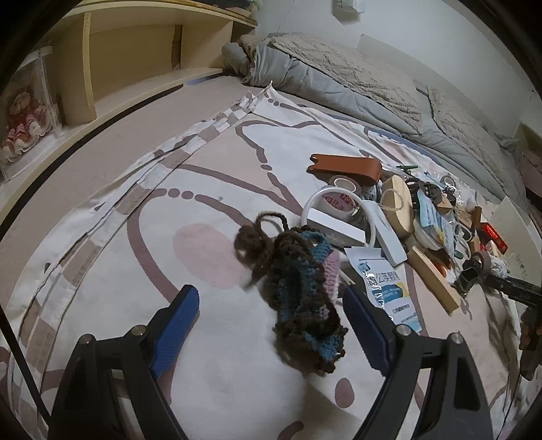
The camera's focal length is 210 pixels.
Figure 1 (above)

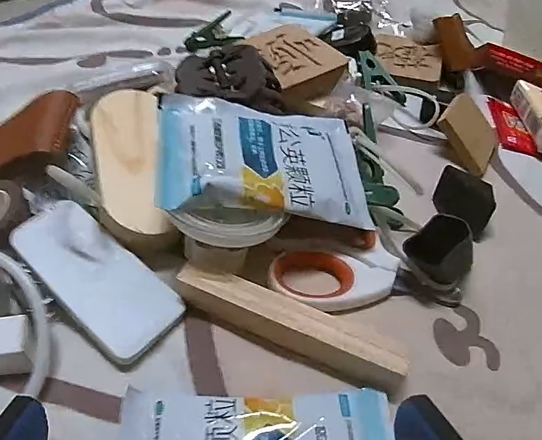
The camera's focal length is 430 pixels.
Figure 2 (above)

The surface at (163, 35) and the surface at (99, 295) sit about 27.4 cm from each other.
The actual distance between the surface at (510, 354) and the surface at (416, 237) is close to 6.8 cm.
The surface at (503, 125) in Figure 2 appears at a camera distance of 28.1 cm.
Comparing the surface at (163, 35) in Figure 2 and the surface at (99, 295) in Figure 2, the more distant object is the surface at (163, 35) in Figure 2.
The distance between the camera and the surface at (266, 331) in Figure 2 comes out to 15.9 cm.
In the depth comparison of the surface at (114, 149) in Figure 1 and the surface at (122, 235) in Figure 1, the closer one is the surface at (122, 235) in Figure 1.
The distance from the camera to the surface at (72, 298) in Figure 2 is 15.5 cm.
